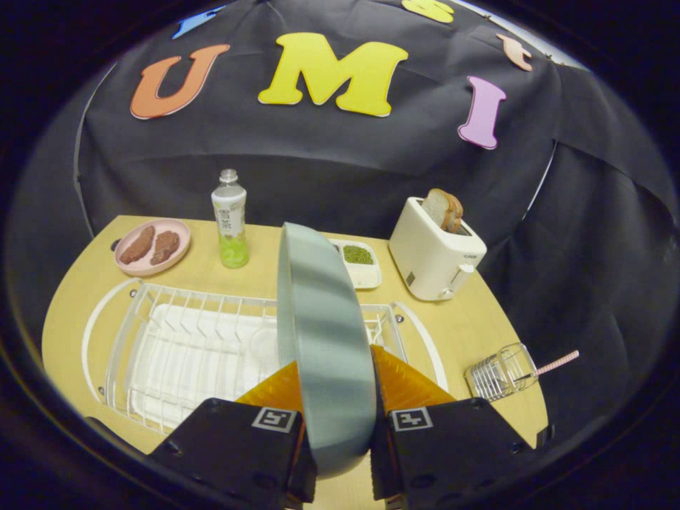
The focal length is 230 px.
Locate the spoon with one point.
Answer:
(555, 364)

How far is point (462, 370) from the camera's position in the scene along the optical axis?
33.1cm

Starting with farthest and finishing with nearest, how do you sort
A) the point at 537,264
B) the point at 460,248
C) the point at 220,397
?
1. the point at 537,264
2. the point at 460,248
3. the point at 220,397

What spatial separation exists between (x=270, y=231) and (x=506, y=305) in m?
0.99

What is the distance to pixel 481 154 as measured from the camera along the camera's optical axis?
578 millimetres

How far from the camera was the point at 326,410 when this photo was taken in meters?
0.07

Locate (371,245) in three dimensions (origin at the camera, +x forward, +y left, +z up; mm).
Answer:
(646, -89, 31)

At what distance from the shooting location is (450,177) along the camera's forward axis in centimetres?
63.6

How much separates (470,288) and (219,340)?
2.039ft

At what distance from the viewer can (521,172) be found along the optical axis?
0.61m

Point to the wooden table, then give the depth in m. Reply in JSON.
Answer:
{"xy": [456, 326], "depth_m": 0.433}

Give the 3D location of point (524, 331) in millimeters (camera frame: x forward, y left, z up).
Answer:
(640, -743, -349)

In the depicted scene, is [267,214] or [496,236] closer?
[267,214]

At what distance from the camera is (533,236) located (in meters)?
0.68

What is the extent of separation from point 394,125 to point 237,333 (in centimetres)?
66.6

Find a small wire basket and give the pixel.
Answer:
[500, 370]

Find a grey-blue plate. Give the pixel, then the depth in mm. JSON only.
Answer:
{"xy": [321, 333], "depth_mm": 93}

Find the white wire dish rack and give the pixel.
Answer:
(187, 347)

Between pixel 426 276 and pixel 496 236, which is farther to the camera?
pixel 496 236

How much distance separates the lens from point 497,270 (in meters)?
0.87

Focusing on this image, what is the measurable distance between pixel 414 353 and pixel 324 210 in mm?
511

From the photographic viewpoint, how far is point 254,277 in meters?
0.45
